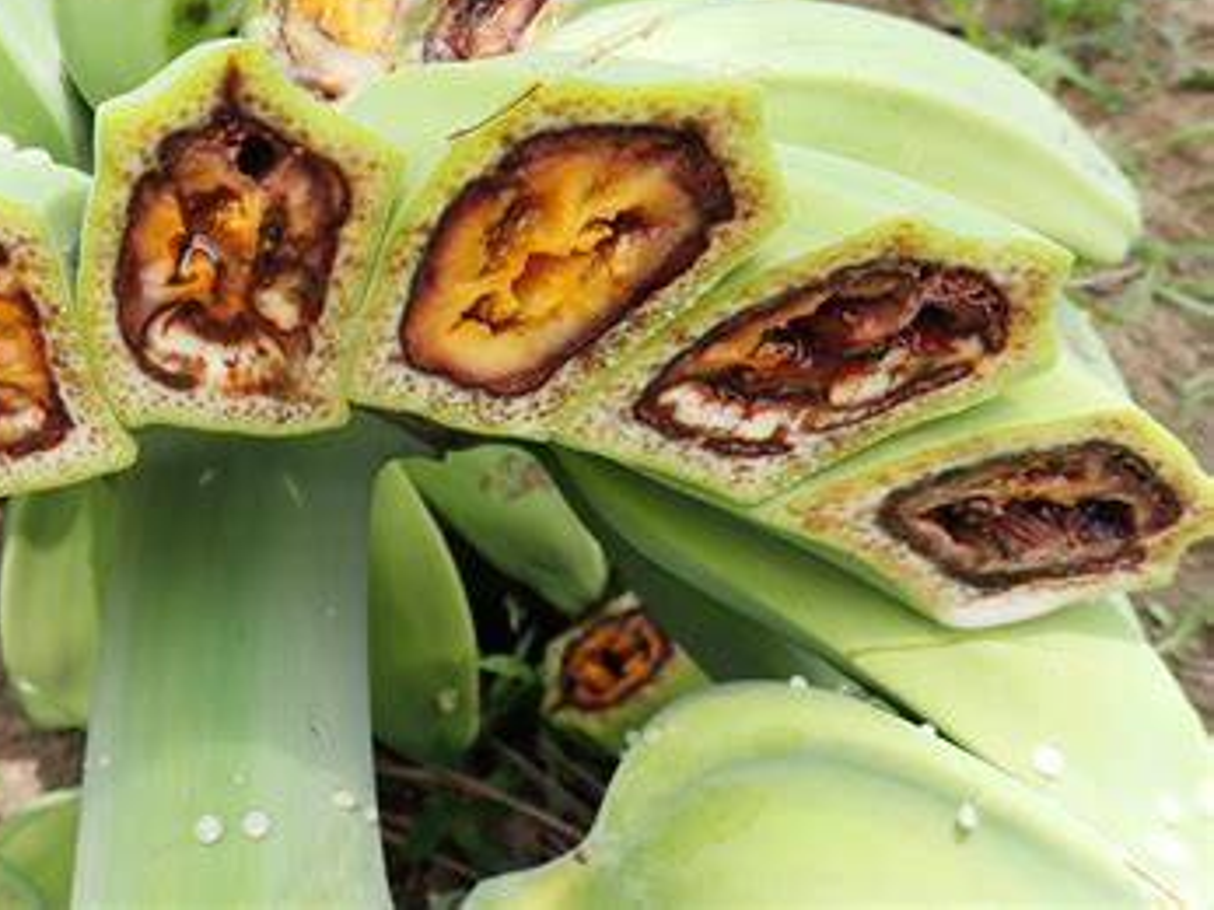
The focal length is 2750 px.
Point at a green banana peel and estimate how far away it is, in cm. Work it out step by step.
Position in the image: (890, 106)
Edges: (603, 8), (1135, 197)
Size in pixels = sqrt((1135 - 603)**2 + (197 - 8)**2) = 565 px
Real size ~ 8.5 cm
Depth = focal length * real size / size in pixels = 2750 * 8.5 / 565 = 41.4 cm
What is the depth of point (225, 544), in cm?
40.6
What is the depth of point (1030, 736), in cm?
37.7
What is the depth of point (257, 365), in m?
0.353
